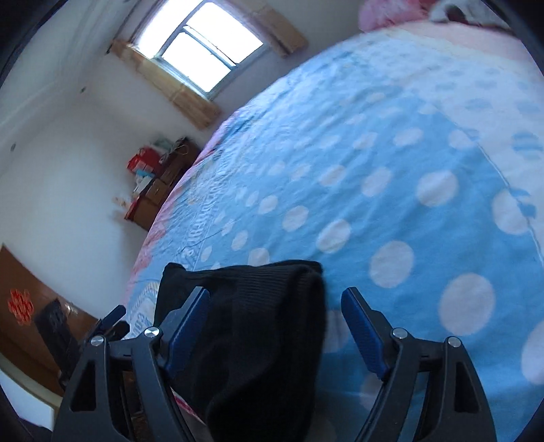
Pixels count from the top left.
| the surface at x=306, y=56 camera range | 149.0 cm |
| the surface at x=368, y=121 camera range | 21.2 cm |
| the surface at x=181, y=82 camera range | 172.3 cm |
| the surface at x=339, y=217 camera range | 16.8 cm |
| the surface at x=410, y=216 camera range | 11.4 cm |
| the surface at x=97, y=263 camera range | 158.4 cm |
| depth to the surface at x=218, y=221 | 35.6 cm |
